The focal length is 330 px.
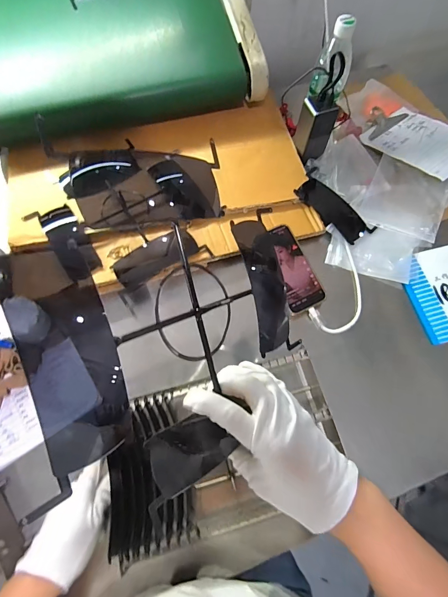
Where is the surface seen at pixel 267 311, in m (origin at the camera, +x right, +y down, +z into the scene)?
(0.060, 0.018, 0.456)

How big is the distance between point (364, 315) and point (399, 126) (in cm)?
44.3

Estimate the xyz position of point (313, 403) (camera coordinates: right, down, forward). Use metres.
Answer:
(0.140, 0.164, 0.519)

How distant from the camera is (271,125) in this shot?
73.3cm

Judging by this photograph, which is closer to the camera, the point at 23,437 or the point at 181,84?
the point at 23,437

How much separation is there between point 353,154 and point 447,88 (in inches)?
38.62

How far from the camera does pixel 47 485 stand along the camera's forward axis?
49.1 cm

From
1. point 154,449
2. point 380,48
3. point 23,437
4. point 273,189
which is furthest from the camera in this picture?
point 380,48

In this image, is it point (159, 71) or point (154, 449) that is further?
point (159, 71)

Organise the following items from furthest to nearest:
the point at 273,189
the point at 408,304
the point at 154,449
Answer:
the point at 273,189 > the point at 408,304 > the point at 154,449

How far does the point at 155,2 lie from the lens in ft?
2.229

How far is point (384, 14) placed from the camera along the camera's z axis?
3.093 ft

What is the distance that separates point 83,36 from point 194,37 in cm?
21.7

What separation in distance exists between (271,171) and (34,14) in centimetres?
56.6

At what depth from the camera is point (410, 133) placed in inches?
27.80

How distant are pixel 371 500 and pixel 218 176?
0.570 metres

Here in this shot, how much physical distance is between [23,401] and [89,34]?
69.7 cm

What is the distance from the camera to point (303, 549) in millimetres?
516

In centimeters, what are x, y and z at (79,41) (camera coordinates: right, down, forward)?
(-28.3, -50.5, 65.0)

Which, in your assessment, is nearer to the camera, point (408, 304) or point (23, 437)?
point (23, 437)

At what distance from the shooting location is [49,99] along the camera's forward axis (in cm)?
62.2

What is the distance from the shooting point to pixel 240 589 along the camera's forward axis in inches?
13.42

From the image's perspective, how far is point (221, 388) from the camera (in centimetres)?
30.6
